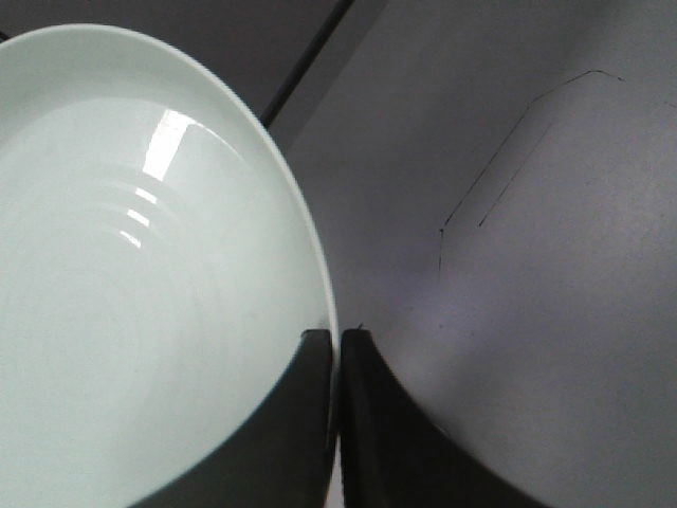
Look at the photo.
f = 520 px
Depth estimate for the surface at (361,258), please. (in cm) Tell me briefly.
Answer:
Looks like 114.4 cm.
What distance is the plate located at (138,275) from the camera at (cm)? Tell me briefly.
Answer:
14.7 cm.
Quick one: the surface at (306,418) or the surface at (433,246), which is farther out from the camera? Answer in a sentence.
Answer:
That's the surface at (433,246).
How far is the surface at (361,258) located from the surface at (306,418) (cm)? Answer in a sentence.
Answer:
It comes to 107.8 cm.
I need the actual distance from the plate located at (138,275) to the surface at (505,411), not the on-screen one. (in cm) Tell me briefly.
Answer:
Approximately 97.3 cm.
For the log: distance between the surface at (555,258) and the surface at (599,231) (cm)? Tell me briefly.
Answer:
About 9.9 cm.
does the surface at (555,258) sit further than 60 cm away from the lens
(yes/no)
Answer:
Yes.
Is the surface at (453,290) more distant from the camera than 150 cm? (yes/no)
Answer:
No.
